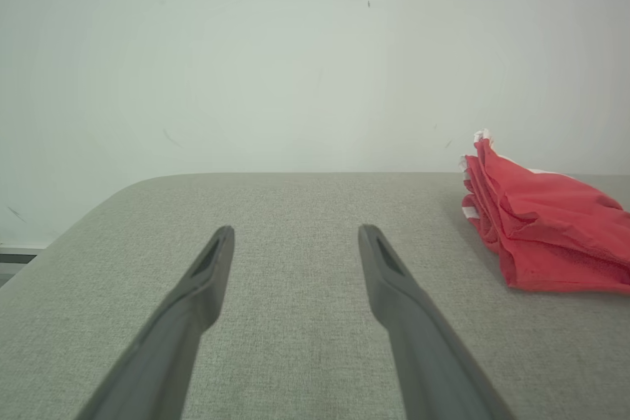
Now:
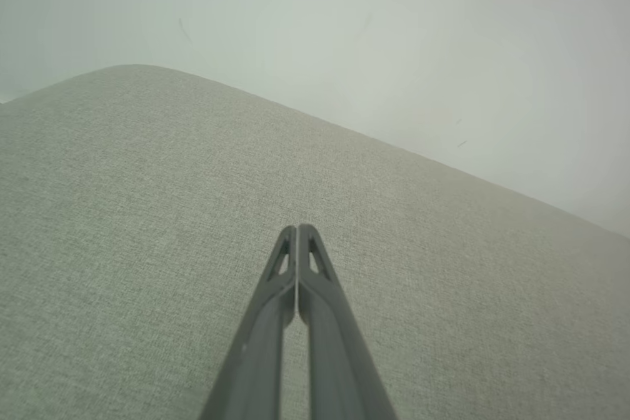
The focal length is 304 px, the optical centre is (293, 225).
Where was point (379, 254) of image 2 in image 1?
hidden
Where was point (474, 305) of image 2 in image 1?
[492, 306]
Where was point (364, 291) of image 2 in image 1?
[378, 327]
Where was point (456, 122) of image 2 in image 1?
[432, 128]
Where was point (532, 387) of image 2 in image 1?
[576, 372]
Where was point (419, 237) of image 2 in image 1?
[420, 257]
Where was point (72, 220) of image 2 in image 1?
[112, 343]
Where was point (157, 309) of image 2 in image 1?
[197, 402]
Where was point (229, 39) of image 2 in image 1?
[208, 132]
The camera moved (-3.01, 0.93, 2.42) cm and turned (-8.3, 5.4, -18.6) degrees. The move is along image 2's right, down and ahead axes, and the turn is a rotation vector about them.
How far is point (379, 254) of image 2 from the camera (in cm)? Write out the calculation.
In image 1: hidden, so can't triangulate
Depth by eye ≈ 24.2 cm
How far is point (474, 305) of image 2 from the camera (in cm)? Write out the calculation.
In image 1: (492, 306)
Lens distortion: small
Corrected for the turn = (492, 306) rotated by (8.3, -5.4, 18.6) degrees = (421, 307)
Shift in x = 421 - 474 = -53 px
Pixels from centre = 421 - 293 = 128 px
Depth = (focal length × move right - pixels from centre × move ahead) / shift = (304 × (-3.01) - 128 × 2.42) / (-53) = (-915.04 - 309.76) / (-53) = -1224.8 / (-53) = 23.1 cm
